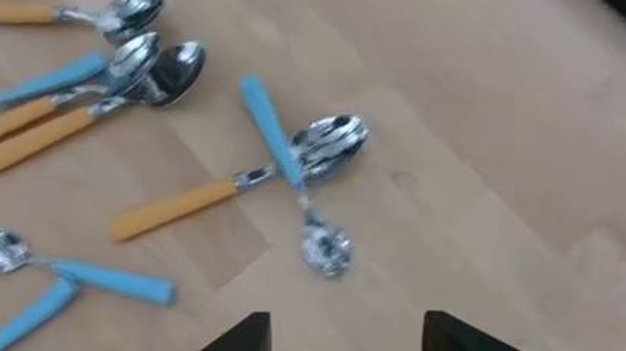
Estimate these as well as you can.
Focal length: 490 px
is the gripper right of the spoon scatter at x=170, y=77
yes

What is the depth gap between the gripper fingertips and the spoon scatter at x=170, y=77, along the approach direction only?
10.6 in

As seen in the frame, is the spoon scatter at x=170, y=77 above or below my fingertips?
above

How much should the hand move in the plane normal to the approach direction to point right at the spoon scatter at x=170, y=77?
left by 4.0 in and up by 1.8 in

